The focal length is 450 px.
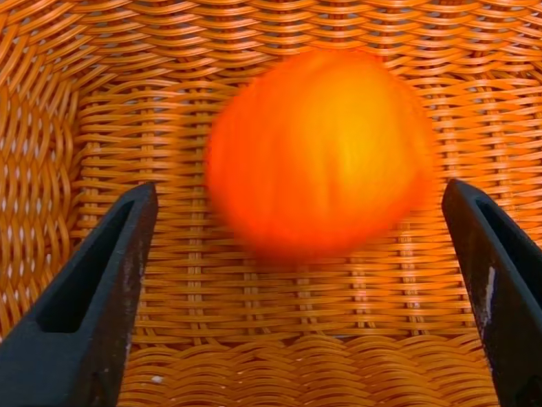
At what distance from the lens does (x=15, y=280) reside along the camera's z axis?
16.6cm

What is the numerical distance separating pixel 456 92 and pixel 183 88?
13.1 centimetres

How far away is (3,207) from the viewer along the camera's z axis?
16.4cm

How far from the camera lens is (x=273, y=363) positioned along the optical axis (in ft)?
0.57

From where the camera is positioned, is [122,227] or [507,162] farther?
[507,162]

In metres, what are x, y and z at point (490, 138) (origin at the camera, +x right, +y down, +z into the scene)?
(0.104, -0.031, 0.214)

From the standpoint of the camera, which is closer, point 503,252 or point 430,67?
point 503,252

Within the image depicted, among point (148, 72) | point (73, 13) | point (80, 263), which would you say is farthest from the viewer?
point (148, 72)

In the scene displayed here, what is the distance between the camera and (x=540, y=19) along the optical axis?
0.20m

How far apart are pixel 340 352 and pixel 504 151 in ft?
0.40

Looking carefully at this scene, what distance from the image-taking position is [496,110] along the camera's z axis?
8.55 inches

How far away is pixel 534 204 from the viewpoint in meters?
0.21

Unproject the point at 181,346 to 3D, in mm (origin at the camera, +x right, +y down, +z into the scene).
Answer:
(-38, 61, 188)

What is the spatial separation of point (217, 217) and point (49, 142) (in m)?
0.08

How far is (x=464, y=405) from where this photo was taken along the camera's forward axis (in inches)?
6.00

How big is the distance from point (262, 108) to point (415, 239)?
0.304ft

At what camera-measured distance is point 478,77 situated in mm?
222

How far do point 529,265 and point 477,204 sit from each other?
0.78 inches

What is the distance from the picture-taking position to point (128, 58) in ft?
0.67

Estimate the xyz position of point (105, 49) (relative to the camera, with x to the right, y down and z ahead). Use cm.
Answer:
(-7.3, -6.8, 19.7)

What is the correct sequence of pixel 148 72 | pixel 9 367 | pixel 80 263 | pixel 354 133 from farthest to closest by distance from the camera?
pixel 148 72 > pixel 354 133 > pixel 80 263 > pixel 9 367

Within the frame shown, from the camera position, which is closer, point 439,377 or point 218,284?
point 439,377

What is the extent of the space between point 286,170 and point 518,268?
0.284 ft
